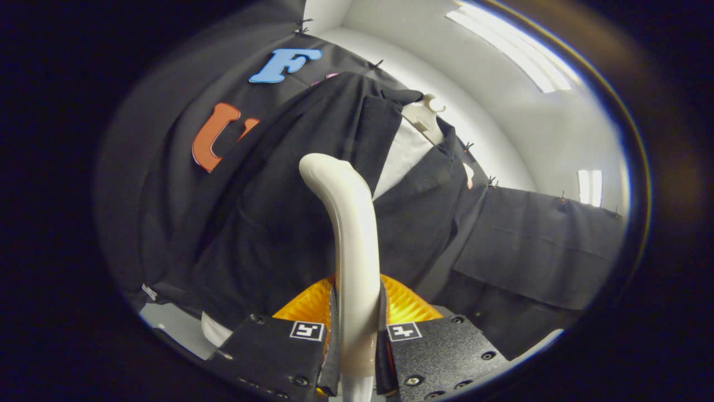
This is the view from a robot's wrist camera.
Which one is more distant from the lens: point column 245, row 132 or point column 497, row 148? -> point column 497, row 148
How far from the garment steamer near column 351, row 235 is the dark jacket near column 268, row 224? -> 5.1in
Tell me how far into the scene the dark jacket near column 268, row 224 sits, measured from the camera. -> 7.7in
